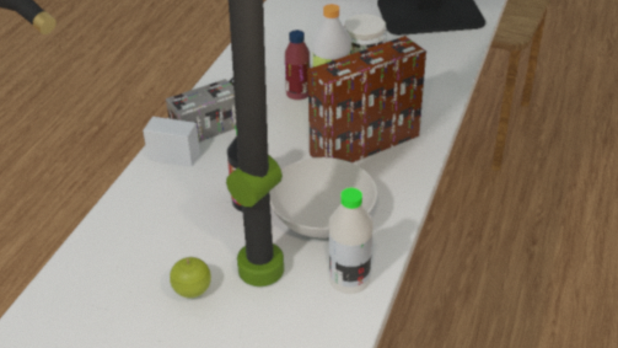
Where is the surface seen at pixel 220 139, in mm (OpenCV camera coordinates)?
(-164, -64, 1517)

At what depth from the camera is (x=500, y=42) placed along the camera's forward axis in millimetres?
2319

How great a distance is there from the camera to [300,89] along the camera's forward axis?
5.235 ft

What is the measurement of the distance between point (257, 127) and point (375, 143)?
1.449ft

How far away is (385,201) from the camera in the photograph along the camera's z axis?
4.521ft

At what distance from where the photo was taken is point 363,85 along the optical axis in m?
1.36

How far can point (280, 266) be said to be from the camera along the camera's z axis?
1226mm

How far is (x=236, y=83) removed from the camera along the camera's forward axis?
1.02 meters

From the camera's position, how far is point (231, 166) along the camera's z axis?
131.0 cm

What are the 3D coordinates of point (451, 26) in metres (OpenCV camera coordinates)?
(0.310, -0.321, 1.802)

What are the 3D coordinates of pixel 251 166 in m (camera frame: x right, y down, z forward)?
(-0.077, -0.010, 1.098)

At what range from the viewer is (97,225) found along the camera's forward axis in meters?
1.34

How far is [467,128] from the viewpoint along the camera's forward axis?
9.089 feet
